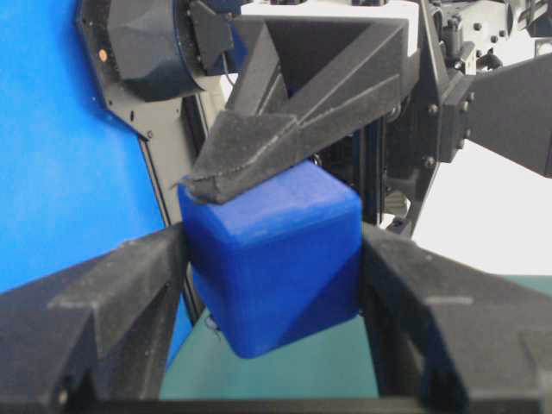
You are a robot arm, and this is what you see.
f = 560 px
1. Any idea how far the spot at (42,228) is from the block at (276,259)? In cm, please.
Best guess: 40.8 centimetres.
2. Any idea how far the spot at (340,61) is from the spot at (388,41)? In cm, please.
Best guess: 1.5 centimetres.
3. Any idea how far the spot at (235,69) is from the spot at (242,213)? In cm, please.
Best guess: 47.5 centimetres.
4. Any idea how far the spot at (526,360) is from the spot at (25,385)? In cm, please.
Best guess: 7.0 centimetres.
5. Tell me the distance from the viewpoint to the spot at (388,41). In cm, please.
Its depth is about 15.8 centimetres.
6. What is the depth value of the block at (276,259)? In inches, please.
Close to 4.8 inches.
